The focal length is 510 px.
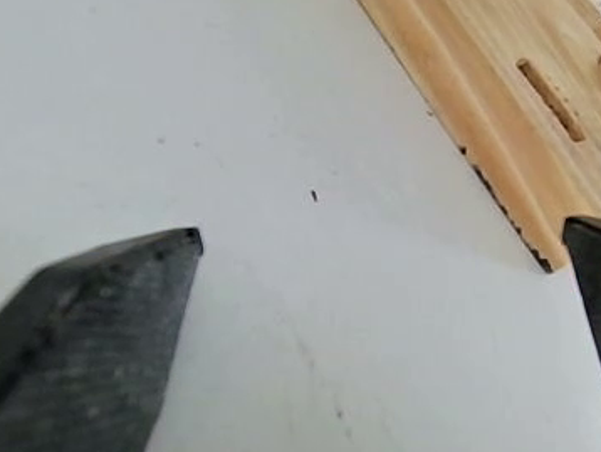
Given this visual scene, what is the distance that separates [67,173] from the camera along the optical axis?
0.358 ft

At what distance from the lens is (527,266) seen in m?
0.172

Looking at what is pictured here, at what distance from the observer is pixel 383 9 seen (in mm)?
201

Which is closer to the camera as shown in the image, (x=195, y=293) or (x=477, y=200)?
(x=195, y=293)

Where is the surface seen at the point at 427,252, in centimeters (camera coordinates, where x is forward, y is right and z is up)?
(14.7, 3.8, -0.8)

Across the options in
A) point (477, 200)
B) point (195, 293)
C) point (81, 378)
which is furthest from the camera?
point (477, 200)

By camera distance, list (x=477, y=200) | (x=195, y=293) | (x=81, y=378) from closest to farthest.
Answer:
(x=81, y=378) < (x=195, y=293) < (x=477, y=200)

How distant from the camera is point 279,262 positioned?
0.396 ft

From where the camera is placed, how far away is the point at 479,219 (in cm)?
17.2

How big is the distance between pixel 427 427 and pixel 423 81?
131mm

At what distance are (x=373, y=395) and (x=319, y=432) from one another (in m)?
0.016

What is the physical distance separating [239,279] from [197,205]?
0.020 meters

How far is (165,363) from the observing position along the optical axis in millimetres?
83

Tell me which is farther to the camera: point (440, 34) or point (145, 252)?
point (440, 34)

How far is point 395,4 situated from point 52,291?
179mm

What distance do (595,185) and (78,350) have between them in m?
0.197

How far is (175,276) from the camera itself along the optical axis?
3.38 inches

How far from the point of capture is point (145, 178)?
0.380 ft

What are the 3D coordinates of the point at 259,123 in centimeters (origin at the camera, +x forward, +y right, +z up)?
(14.1, -1.1, 2.8)

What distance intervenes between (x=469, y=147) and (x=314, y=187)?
0.259 feet

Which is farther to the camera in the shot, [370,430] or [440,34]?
[440,34]

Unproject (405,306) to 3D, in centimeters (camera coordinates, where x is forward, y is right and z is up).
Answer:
(13.2, 2.8, -2.1)

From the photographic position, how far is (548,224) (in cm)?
17.2
